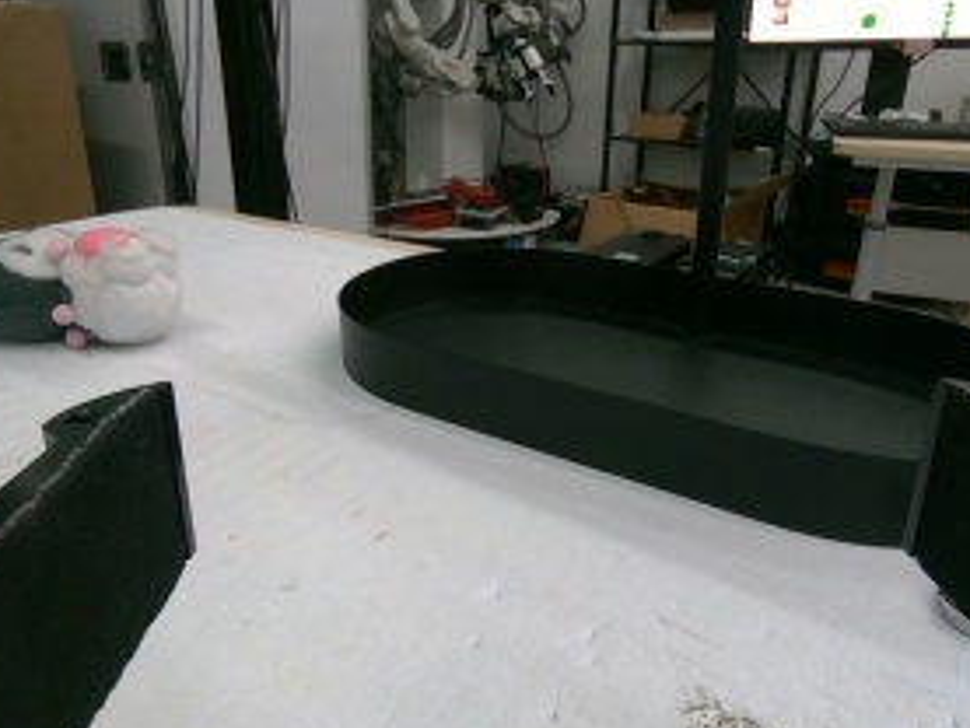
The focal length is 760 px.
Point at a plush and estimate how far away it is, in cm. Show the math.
Location: (82, 288)
Edges: (29, 232), (29, 341)
Size in the image = 341 − 232 = 109 px
Actual size ≈ 5.3 cm
Distance = focal length × actual size ÷ size in the image = 760 × 5.3 ÷ 109 = 37.0 cm
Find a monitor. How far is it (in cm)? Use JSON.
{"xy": [824, 5], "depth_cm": 150.2}
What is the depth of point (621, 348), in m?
0.372
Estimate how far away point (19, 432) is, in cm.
29.1
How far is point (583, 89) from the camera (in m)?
3.366
